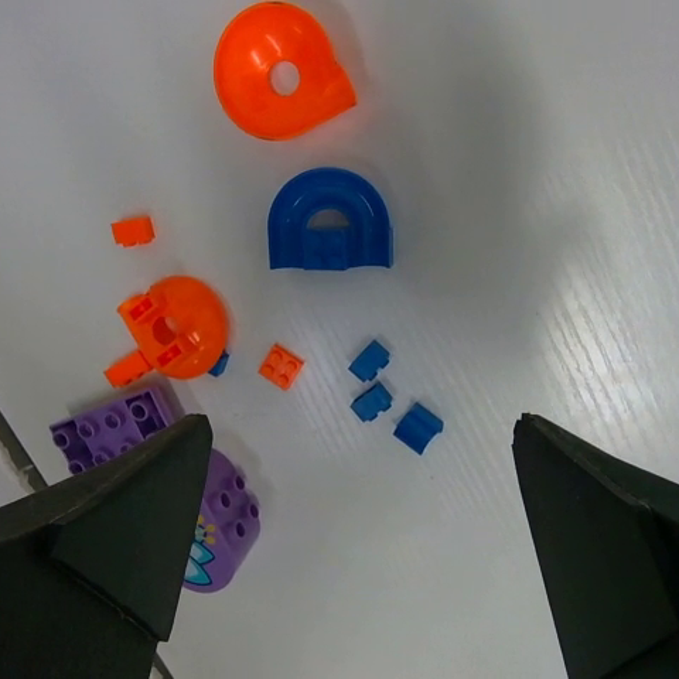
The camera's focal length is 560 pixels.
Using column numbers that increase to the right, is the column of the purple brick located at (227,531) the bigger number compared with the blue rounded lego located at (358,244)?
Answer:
No.
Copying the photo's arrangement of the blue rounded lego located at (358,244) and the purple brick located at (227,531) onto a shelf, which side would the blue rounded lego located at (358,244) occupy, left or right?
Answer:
Right.
